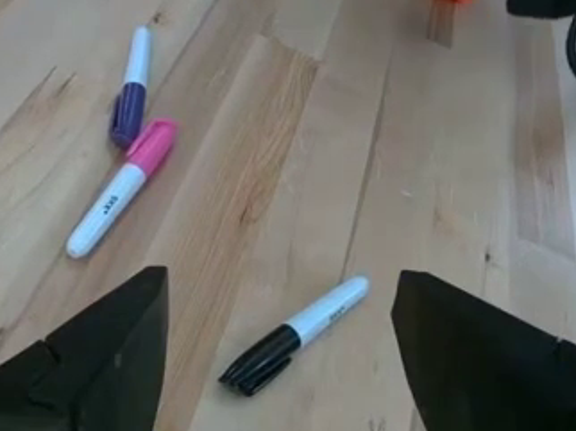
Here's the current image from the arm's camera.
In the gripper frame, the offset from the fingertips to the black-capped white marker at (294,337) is 15 millimetres to the right, 81 millimetres down and 107 millimetres forward.
